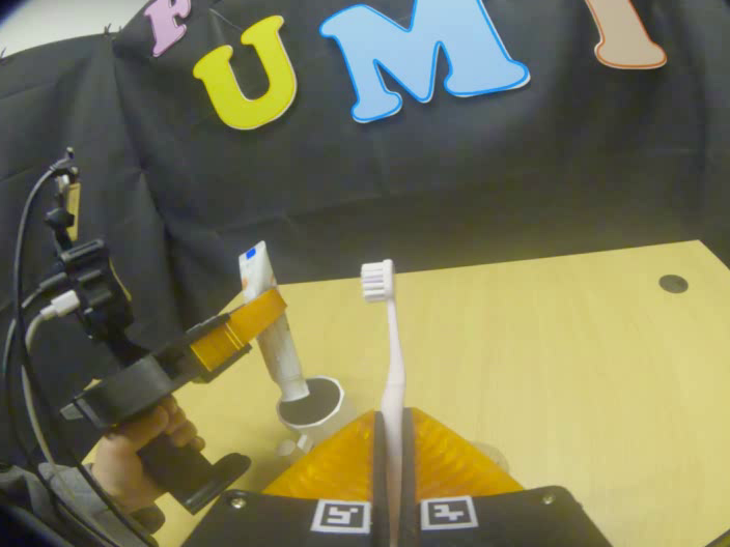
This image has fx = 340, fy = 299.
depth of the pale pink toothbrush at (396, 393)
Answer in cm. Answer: 14.4 cm
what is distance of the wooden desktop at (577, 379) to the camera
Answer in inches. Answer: 14.4 in
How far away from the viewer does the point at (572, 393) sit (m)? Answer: 0.349 m
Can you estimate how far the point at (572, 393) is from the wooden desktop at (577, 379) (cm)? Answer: 2.6 cm
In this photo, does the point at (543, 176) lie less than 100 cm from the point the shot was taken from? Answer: yes
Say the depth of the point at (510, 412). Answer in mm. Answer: 369 mm
